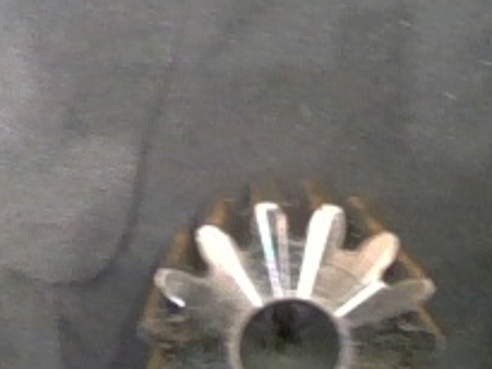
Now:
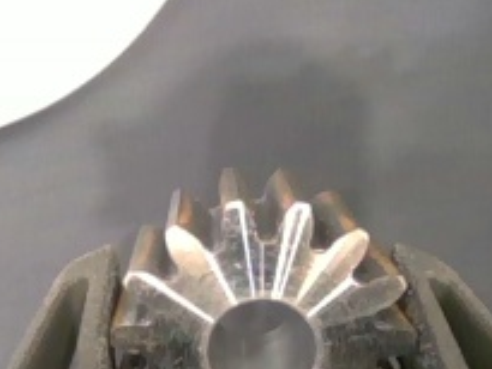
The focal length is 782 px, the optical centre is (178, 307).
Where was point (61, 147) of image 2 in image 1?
out of view
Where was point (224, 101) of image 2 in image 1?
out of view
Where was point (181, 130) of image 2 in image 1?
out of view
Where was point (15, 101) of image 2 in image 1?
out of view
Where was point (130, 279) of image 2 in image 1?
moved
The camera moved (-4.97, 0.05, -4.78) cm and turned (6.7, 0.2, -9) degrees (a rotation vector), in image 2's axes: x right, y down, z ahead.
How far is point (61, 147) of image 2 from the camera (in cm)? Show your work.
Same point in image 1: out of view, so can't triangulate
Depth ≈ 17.6 cm
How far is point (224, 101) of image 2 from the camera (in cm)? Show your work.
Same point in image 1: out of view, so can't triangulate
Depth ≈ 17.1 cm
